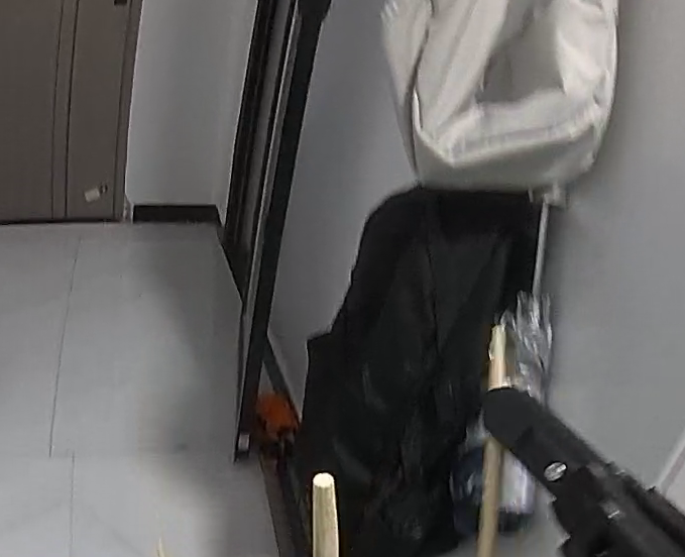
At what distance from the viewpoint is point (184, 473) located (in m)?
1.190

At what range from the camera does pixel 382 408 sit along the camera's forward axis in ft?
1.850

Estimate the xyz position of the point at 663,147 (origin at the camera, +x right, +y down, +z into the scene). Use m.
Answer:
(0.255, -0.119, 0.452)

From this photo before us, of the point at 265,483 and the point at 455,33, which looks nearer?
the point at 455,33

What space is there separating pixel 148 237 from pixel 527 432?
2302 mm

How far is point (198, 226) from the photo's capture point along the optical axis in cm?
251.9

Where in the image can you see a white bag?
(508,56)

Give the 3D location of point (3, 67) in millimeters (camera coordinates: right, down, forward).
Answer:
(-1255, -888, 2051)

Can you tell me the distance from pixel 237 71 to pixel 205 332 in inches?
45.45

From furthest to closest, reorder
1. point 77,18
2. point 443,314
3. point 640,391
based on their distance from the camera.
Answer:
point 77,18 > point 443,314 > point 640,391

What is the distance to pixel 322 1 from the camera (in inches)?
35.42

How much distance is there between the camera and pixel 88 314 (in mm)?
1725

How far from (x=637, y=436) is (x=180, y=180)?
227.7cm

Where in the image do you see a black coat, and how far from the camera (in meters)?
[411,369], 0.543 meters

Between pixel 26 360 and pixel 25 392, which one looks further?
pixel 26 360

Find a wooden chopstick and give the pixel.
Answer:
[323,539]

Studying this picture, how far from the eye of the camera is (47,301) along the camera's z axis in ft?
5.794

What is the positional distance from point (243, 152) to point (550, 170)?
73.61 inches

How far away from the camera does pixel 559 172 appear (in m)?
0.492

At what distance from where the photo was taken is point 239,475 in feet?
3.979
